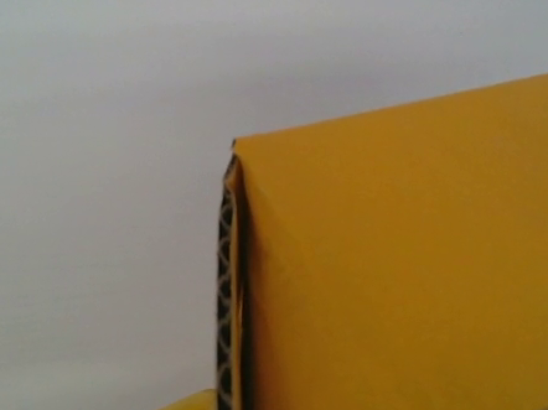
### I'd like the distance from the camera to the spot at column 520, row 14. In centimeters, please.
roughly 45.8 centimeters

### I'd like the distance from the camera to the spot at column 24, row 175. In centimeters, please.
roughly 28.2 centimeters

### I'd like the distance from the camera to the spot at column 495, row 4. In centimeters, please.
roughly 45.9 centimeters

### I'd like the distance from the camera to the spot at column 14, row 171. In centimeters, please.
roughly 28.2 centimeters

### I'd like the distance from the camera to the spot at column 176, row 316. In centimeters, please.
roughly 25.8 centimeters

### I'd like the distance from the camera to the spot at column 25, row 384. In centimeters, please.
roughly 22.5 centimeters

